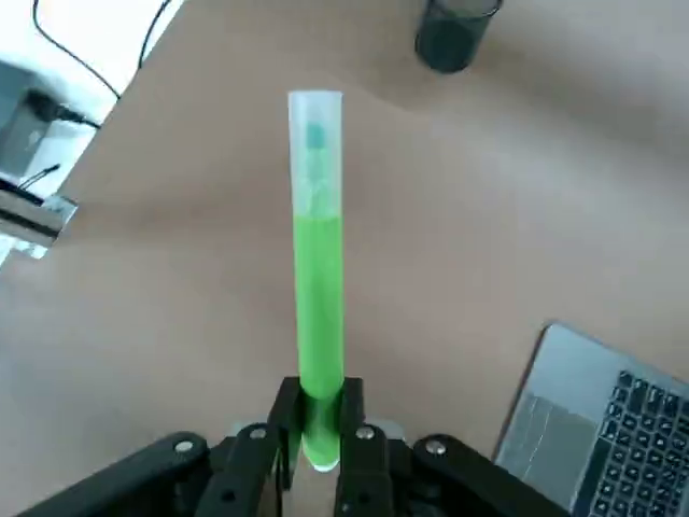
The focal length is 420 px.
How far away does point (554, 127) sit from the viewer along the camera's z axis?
1.752 ft

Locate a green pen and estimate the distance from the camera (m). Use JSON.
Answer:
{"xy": [318, 275], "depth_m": 0.123}

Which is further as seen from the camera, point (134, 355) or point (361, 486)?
point (134, 355)

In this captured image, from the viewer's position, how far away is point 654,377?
0.47 m

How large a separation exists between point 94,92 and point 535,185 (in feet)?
1.90

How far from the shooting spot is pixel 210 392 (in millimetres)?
469

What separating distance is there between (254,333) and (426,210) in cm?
25.3

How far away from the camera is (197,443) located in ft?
0.34

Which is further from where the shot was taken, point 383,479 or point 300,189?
point 300,189

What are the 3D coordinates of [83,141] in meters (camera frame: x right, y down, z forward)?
(-0.334, -0.156, 0.526)

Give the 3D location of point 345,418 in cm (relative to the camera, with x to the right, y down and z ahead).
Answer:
(0.0, 4.4, 12.0)

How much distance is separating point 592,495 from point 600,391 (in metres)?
0.11

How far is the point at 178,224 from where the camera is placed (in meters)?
0.51

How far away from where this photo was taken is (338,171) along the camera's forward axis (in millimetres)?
118

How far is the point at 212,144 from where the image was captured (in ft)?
1.73

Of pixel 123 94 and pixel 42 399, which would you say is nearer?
pixel 42 399

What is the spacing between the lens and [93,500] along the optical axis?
84 mm

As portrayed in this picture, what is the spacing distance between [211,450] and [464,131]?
511 mm
